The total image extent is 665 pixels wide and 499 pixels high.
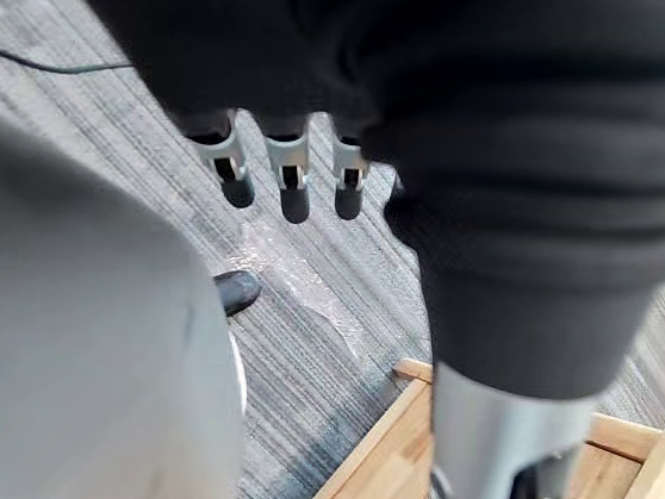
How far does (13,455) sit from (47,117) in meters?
0.577

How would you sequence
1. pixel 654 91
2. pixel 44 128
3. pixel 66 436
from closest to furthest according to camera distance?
pixel 654 91
pixel 66 436
pixel 44 128

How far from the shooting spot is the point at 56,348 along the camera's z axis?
95 mm

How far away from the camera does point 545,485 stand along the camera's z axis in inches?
2.45

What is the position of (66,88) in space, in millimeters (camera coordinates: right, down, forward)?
(-372, -224, 514)

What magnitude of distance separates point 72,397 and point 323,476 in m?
0.589

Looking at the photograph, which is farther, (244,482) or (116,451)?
(244,482)

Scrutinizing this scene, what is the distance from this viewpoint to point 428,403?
1.728 feet

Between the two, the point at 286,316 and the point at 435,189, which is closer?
the point at 435,189

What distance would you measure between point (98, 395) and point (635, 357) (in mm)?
1082

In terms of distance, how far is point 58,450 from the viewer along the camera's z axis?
89 millimetres

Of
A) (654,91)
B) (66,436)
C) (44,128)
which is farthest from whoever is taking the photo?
(44,128)

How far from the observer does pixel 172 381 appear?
124mm

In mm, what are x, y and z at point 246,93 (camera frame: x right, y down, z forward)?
(-21, -38, 89)

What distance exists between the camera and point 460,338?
0.061 m

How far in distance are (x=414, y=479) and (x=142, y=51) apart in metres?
0.504

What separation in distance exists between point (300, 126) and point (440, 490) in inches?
4.54

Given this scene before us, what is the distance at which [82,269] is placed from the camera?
0.109 metres

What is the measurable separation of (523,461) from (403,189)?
51mm

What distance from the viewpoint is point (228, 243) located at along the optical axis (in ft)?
1.834

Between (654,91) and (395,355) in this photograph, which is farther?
(395,355)

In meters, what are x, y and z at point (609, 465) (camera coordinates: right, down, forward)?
(0.235, 0.183, 0.299)

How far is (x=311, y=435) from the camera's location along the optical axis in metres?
0.576
